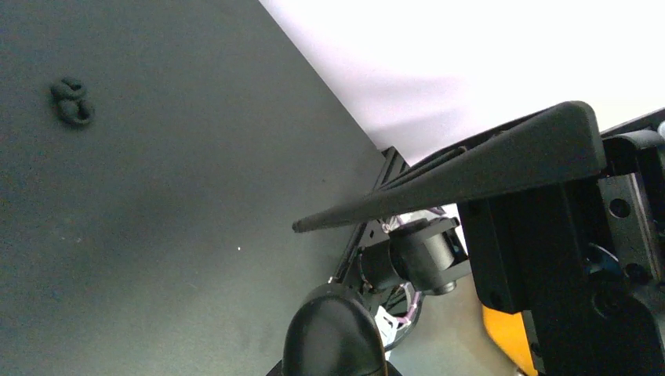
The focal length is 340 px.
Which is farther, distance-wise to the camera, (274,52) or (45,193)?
(274,52)

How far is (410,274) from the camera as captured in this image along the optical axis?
0.393 m

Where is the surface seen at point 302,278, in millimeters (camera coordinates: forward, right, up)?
(407, -39, -105)

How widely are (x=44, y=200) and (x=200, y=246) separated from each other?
12.6 cm

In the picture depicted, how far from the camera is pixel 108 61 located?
0.340 m

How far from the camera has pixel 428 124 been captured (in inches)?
25.81

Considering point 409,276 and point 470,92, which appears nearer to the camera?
point 409,276

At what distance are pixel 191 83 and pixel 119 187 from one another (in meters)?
0.164

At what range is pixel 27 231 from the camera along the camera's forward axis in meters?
0.243

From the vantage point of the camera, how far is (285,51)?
572mm

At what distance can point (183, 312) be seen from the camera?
0.297 meters

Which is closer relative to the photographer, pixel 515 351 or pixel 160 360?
pixel 160 360

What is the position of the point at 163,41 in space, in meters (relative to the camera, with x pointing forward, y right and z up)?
(0.399, -0.203, 0.177)

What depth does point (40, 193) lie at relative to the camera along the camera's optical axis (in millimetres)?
258

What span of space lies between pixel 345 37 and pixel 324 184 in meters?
0.280

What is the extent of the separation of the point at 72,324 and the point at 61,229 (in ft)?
0.236

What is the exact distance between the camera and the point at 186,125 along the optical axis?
37.6 cm
